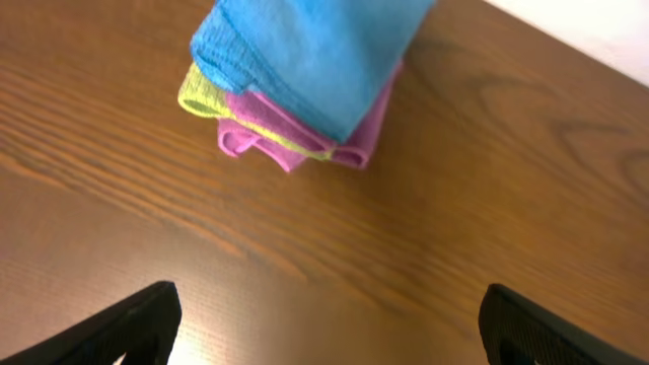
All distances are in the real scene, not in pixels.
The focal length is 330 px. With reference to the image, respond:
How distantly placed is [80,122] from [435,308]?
14.36 inches

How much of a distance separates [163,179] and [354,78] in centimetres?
18.6

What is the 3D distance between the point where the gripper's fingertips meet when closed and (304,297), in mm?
217

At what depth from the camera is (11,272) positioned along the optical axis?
0.260m

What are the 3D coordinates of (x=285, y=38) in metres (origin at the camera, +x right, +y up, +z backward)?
(-0.028, 0.096, -0.217)

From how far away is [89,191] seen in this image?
0.905ft

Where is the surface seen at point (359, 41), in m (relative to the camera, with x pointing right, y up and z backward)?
(0.022, 0.099, -0.228)

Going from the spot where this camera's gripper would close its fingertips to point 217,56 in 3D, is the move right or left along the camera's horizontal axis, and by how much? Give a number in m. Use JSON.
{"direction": "left", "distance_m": 0.071}

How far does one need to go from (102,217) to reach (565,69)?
498mm

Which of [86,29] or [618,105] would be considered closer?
[86,29]

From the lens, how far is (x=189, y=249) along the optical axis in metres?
0.285

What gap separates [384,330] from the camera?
0.310m

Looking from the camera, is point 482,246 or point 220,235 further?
point 482,246

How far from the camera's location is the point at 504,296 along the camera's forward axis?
8.3cm

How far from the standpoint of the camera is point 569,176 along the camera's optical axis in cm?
36.1

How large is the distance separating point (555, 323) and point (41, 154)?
1.168 feet

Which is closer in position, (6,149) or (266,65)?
(266,65)

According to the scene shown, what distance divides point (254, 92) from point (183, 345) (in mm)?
219

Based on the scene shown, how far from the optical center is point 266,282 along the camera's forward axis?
0.294m

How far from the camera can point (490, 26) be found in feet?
1.183

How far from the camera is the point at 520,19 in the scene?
37.0cm

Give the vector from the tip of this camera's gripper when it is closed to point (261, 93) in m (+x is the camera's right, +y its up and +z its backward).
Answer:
(-0.045, 0.095, -0.132)

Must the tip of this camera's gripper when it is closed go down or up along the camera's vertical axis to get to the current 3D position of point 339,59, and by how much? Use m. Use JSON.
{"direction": "up", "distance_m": 0.118}

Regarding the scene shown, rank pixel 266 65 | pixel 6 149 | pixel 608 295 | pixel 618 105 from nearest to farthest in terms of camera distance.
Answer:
pixel 266 65
pixel 6 149
pixel 608 295
pixel 618 105

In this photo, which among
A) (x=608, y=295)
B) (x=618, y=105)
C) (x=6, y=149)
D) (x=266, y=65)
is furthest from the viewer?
(x=618, y=105)

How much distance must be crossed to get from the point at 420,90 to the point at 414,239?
0.498ft

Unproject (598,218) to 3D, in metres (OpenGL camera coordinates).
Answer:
(0.302, -0.040, -0.363)
